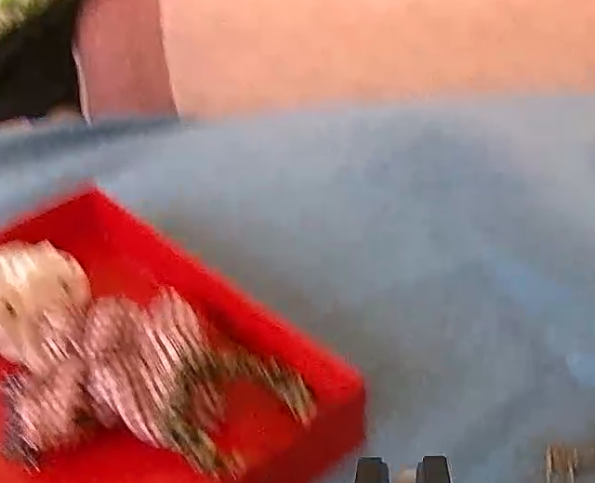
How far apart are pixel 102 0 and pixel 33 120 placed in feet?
0.482

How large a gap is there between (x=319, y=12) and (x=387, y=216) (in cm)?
28.7

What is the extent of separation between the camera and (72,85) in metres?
0.586

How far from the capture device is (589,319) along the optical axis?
0.253m

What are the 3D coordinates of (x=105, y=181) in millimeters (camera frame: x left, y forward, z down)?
(151, 431, -50)

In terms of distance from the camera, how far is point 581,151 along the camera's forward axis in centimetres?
41.8

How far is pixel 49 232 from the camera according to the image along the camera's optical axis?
1.091 ft

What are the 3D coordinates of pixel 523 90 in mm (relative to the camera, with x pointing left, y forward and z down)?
(-234, 566, -169)

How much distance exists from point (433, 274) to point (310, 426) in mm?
141

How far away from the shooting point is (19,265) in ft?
0.910

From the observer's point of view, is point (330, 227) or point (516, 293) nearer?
point (516, 293)

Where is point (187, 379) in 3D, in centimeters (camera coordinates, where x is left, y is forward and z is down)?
(4.0, 19.7, 4.8)

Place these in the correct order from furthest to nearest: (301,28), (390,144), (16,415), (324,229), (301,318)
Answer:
(301,28)
(390,144)
(324,229)
(301,318)
(16,415)

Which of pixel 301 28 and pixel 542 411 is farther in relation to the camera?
pixel 301 28

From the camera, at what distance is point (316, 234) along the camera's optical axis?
1.102ft

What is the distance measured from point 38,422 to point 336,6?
472 millimetres

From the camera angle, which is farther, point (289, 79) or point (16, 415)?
point (289, 79)

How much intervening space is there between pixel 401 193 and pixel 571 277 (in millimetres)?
127

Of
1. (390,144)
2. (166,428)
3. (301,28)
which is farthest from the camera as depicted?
(301,28)

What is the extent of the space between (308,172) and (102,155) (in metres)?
0.191

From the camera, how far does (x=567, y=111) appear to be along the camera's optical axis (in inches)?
19.84

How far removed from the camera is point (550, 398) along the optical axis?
215 mm

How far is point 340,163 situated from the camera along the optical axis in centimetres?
41.8
